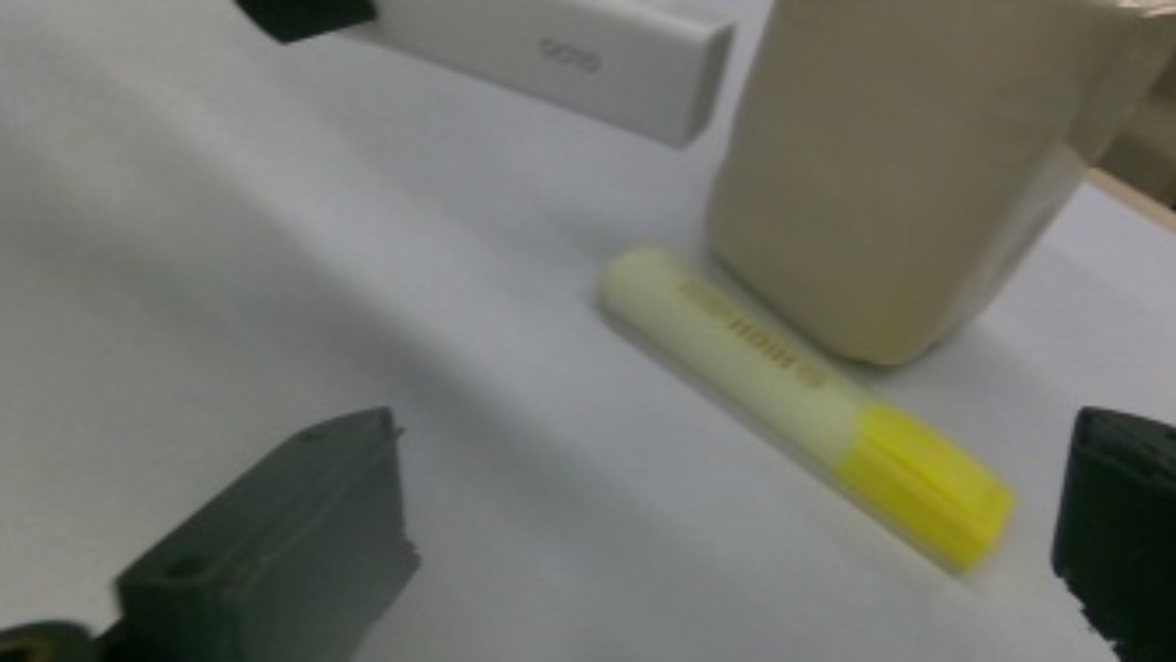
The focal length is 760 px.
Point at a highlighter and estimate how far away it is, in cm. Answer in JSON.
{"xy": [813, 401], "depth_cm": 19.0}
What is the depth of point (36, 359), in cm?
15.7
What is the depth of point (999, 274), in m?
0.220
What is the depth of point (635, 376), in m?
0.198
